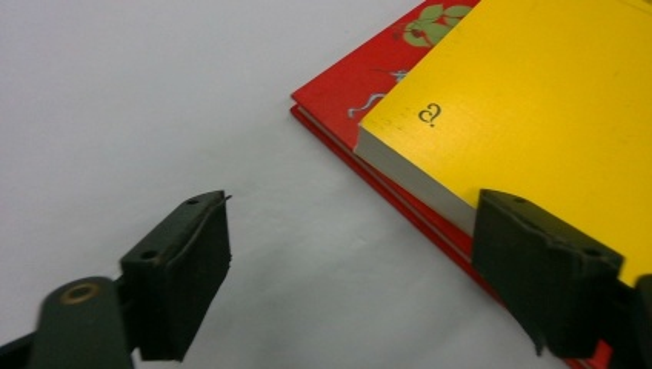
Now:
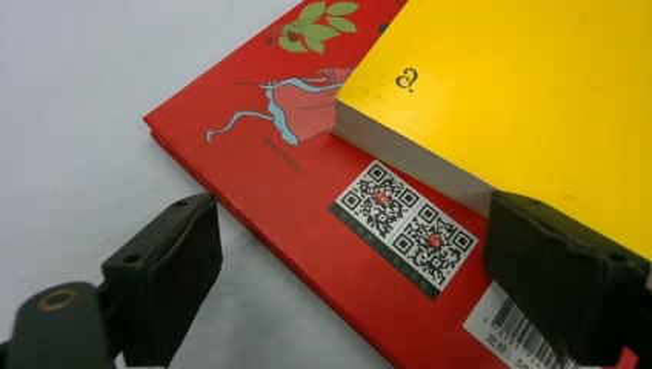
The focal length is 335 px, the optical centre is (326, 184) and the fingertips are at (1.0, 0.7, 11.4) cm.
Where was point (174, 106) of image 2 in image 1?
[318, 85]
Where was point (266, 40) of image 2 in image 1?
[393, 35]
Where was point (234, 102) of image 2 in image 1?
[370, 85]
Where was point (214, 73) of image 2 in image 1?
[350, 60]
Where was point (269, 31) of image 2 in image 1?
[395, 27]
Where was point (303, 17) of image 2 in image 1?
[423, 17]
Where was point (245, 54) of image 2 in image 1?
[376, 45]
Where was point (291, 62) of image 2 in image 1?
[416, 54]
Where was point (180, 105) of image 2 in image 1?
[323, 84]
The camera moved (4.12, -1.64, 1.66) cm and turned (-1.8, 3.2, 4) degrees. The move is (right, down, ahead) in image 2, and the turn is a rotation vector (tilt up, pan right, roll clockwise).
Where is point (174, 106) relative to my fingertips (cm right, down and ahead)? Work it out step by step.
In image 1: (318, 85)
Lens distortion: small
With the camera's turn undone = (318, 85) rotated by (1.8, -3.2, -4) degrees = (292, 75)
Parallax in x = 292 - 174 = 118 px
Pixels from centre = 292 - 326 = -34 px
Depth = (focal length * move right - pixels from centre * move ahead) / parallax = (335 * 4.12 - (-34) * 1.66) / 118 = (1380.2 - (-56.44)) / 118 = 1436.64 / 118 = 12.2 cm
Right of the camera = (x - centre x) * depth / focal length = (174 - 326) * 12.2 / 335 = -5.5 cm
Down from the camera = (y - centre y) * depth / focal length = (106 - 184) * 12.2 / 335 = -2.8 cm
Offset = (right, down, depth) - fingertips = (-5.5, -2.8, 12.2) - (1.0, 0.7, 11.4) = (-6.5, -3.5, 0.8) cm
Is that point where the fingertips would close? no
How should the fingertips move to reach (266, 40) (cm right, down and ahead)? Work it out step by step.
In image 1: (393, 35)
Lens distortion: small
With the camera's turn undone = (393, 35) rotated by (1.8, -3.2, -4) degrees = (364, 20)
Parallax in x = 364 - 266 = 98 px
Pixels from centre = 364 - 326 = 38 px
Depth = (focal length * move right - pixels from centre * move ahead) / parallax = (335 * 4.12 - 38 * 1.66) / 98 = (1380.2 - 63.08) / 98 = 1317.12 / 98 = 13.4 cm
Right of the camera = (x - centre x) * depth / focal length = (266 - 326) * 13.4 / 335 = -2.4 cm
Down from the camera = (y - centre y) * depth / focal length = (40 - 184) * 13.4 / 335 = -5.8 cm
Offset = (right, down, depth) - fingertips = (-2.4, -5.8, 13.4) - (1.0, 0.7, 11.4) = (-3.4, -6.5, 2.0) cm
Is that point where the fingertips would close? no
